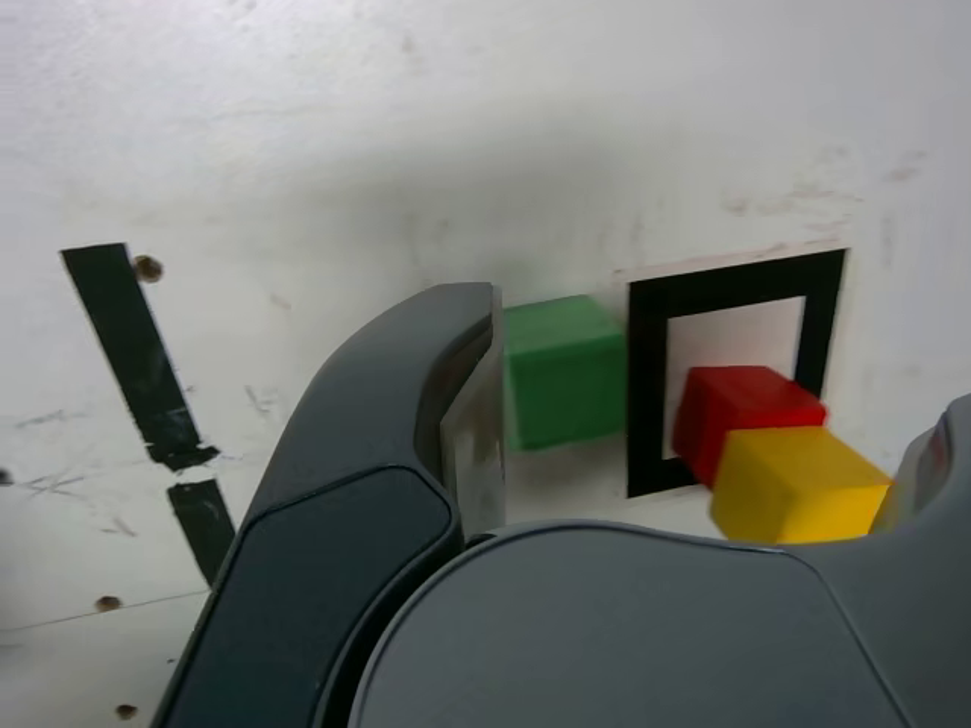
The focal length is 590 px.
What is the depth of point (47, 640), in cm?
25.0
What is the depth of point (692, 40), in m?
0.198
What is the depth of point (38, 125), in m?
0.174
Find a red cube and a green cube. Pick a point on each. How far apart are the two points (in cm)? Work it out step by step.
Red cube: at (745, 411), depth ≈ 22.2 cm
Green cube: at (562, 370), depth ≈ 19.6 cm
Difference across the image ≈ 7.4 cm
Depth difference = 22.2 − 19.6 = 2.6 cm
Total distance = √(difference across the image² + depth difference²) = √(7.4² + 2.6²) = 7.8 cm
